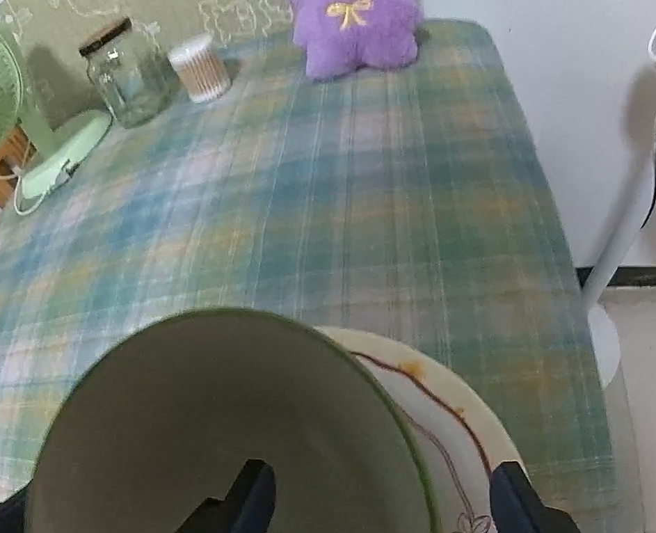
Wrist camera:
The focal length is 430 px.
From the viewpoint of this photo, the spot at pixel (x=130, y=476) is 4.7 inches away.
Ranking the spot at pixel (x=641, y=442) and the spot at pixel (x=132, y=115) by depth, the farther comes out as the spot at pixel (x=641, y=442).
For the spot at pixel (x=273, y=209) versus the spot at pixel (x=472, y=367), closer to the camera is the spot at pixel (x=472, y=367).
